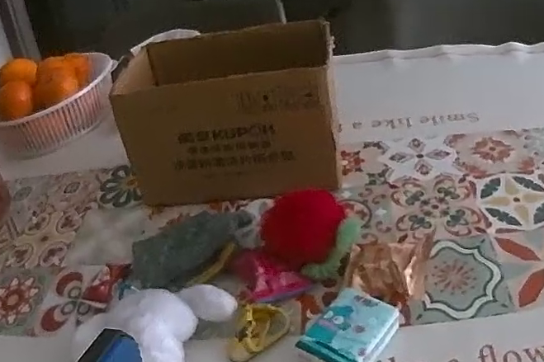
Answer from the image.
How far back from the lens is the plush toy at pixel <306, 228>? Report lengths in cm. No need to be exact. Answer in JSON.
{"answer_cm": 44}
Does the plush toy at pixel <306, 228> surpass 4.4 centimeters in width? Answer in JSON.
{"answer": true}
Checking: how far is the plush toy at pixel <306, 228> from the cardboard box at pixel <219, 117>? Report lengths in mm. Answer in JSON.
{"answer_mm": 154}
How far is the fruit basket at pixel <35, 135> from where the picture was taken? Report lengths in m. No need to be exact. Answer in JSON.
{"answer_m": 0.68}
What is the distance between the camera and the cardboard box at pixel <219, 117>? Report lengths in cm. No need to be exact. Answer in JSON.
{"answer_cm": 50}
